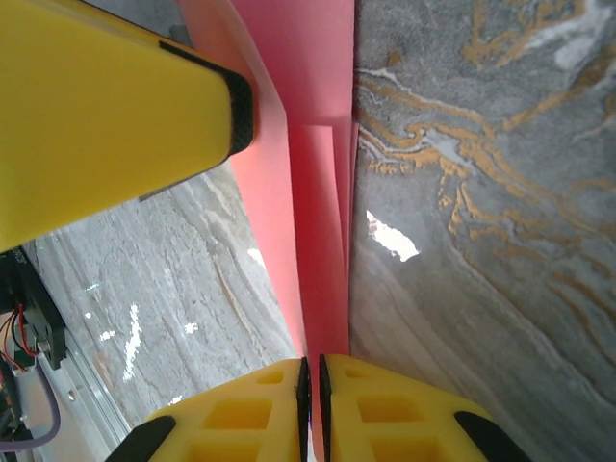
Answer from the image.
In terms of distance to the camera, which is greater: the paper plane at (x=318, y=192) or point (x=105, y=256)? Point (x=105, y=256)
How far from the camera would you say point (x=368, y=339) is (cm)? 9.0 centimetres
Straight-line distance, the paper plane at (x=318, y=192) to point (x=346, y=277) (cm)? 2.1 centimetres
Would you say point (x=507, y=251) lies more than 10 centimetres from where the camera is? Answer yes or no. No
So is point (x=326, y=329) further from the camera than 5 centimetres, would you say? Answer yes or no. Yes
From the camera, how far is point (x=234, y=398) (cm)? 7.0 centimetres
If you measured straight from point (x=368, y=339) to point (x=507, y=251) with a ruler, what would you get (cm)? 4.0 centimetres
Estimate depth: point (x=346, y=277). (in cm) 8.7 centimetres
